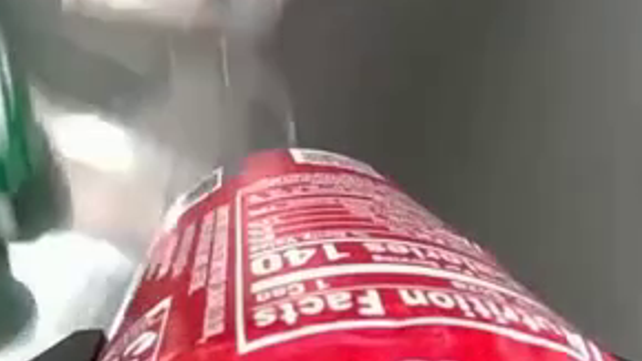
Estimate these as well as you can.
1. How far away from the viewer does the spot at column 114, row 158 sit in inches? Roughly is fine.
Around 13 inches.
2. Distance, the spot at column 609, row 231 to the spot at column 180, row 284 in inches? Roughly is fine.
Around 14 inches.
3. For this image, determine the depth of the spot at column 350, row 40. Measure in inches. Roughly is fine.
Around 15 inches.
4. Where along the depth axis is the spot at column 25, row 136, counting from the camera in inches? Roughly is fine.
Around 13 inches.
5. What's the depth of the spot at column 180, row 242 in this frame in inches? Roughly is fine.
Around 4 inches.
